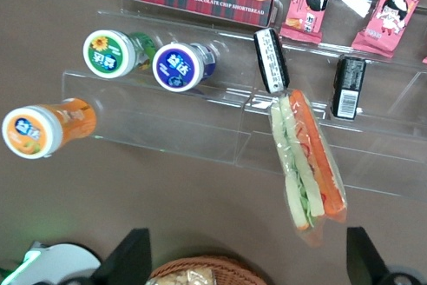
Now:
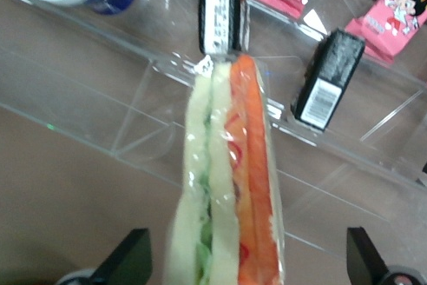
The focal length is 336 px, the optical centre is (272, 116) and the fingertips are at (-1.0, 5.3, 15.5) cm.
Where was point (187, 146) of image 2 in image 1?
[279, 151]
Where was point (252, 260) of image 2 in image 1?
[328, 199]
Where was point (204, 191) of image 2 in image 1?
[295, 172]
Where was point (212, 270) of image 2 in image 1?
[311, 207]
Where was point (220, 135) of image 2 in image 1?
[295, 141]
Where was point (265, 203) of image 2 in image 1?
[328, 171]
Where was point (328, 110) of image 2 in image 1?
[353, 106]
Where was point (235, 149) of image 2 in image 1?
[305, 146]
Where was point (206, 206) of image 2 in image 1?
[298, 179]
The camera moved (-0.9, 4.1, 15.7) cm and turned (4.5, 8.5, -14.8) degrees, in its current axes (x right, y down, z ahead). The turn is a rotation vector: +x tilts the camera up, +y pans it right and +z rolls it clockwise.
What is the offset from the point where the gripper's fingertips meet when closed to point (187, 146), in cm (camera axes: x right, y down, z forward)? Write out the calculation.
Same point in image 1: (279, 151)
Lens distortion: small
Corrected for the turn = (279, 151) rotated by (-4.5, -8.5, 14.8) degrees = (216, 172)
Parallax in x = 216 - 187 = 29 px
Pixels from centre = 216 - 272 = -56 px
Depth = (focal length * move right - pixels from centre * move ahead) / parallax = (336 * (-0.9) - (-56) * 15.7) / 29 = (-302.4 - (-879.2)) / 29 = 576.8 / 29 = 19.9 cm
Right of the camera = (x - centre x) * depth / focal length = (187 - 272) * 19.9 / 336 = -5.0 cm
Down from the camera = (y - centre y) * depth / focal length = (146 - 116) * 19.9 / 336 = 1.8 cm
From the fingertips = (right, down, depth) - fingertips = (-5.0, 1.8, 19.9) - (-1.0, 5.3, 15.5) = (-4.0, -3.5, 4.4) cm
Between the fingers? no
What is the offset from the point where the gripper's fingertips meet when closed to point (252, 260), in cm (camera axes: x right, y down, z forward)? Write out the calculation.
Same point in image 1: (328, 199)
Lens distortion: small
Corrected for the turn = (328, 199) rotated by (-4.5, -8.5, 14.8) degrees = (252, 232)
Parallax in y = 232 - 260 = -28 px
Pixels from centre = 232 - 116 = 116 px
Depth = (focal length * move down - pixels from centre * move ahead) / parallax = (336 * 4.1 - 116 * 15.7) / (-28) = (1377.6 - 1821.2) / (-28) = -443.6 / (-28) = 15.8 cm
Right of the camera = (x - centre x) * depth / focal length = (252 - 272) * 15.8 / 336 = -0.9 cm
Down from the camera = (y - centre y) * depth / focal length = (260 - 116) * 15.8 / 336 = 6.8 cm
From the fingertips = (right, down, depth) - fingertips = (-0.9, 6.8, 15.8) - (-1.0, 5.3, 15.5) = (0.1, 1.5, 0.3) cm
Between the fingers? maybe
